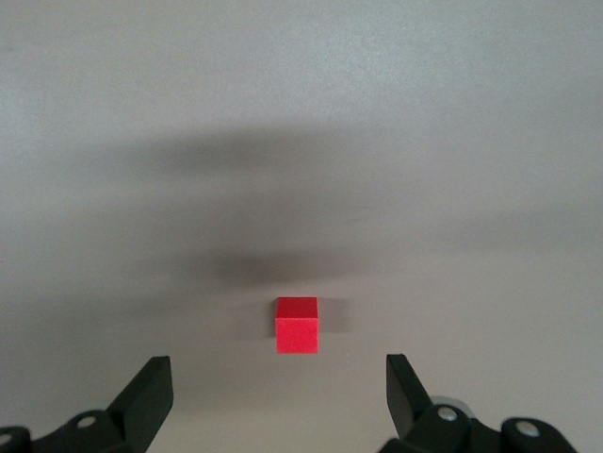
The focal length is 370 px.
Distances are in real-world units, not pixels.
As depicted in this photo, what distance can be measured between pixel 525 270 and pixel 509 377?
11.7 cm

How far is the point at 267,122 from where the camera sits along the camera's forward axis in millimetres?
279

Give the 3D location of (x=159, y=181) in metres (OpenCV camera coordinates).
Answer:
(-0.116, -0.037, 0.293)

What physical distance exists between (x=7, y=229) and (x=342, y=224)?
0.927 ft

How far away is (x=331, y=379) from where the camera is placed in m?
0.356

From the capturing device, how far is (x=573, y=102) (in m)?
0.275

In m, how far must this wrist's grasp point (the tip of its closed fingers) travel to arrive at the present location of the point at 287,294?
0.162

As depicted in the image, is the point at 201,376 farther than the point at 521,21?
Yes

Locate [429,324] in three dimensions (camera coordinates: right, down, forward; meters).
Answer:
(0.116, 0.089, 0.336)

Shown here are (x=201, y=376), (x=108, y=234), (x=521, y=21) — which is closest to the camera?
(x=521, y=21)

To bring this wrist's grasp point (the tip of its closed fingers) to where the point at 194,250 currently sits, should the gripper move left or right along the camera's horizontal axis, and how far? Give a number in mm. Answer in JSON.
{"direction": "left", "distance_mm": 83}

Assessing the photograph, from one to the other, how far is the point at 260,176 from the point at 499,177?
19.3 cm

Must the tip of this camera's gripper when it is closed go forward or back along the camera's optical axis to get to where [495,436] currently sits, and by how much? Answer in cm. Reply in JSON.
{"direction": "back", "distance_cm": 6.3}

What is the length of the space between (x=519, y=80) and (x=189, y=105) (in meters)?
0.248

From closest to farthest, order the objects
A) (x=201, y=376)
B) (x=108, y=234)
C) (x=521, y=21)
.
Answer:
(x=521, y=21) < (x=108, y=234) < (x=201, y=376)

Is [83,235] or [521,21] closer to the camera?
[521,21]

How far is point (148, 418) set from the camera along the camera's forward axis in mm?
125

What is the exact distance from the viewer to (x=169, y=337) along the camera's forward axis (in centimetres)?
34.0

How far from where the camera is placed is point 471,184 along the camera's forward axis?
0.967 ft

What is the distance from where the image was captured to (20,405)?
1.190ft

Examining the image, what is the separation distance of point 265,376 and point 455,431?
28.4 cm

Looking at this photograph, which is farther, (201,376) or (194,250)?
(201,376)

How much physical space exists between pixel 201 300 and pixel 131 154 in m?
0.137

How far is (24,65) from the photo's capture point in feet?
0.869

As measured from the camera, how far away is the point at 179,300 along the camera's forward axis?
0.328 meters

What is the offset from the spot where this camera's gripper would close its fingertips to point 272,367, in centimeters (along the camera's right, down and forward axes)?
(-1.9, 7.5, 18.7)

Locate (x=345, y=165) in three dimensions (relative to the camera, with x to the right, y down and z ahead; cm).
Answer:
(3.3, -4.9, 29.0)
